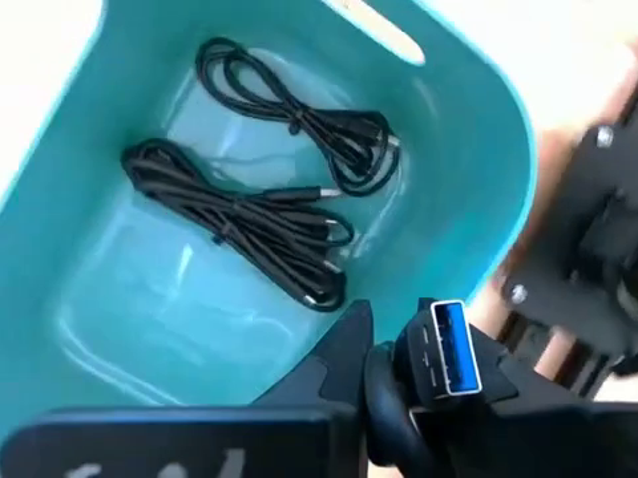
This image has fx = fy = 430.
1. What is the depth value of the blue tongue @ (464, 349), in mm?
Maybe 69 mm.
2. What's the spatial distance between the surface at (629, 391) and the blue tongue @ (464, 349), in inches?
I get 11.7 in.
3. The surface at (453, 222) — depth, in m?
I'd say 0.207 m.
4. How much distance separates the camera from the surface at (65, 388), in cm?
Depth: 27.6 cm.
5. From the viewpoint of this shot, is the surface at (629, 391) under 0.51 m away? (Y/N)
Y.
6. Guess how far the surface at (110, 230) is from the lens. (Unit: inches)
The surface at (110, 230) sits about 10.9 in away.
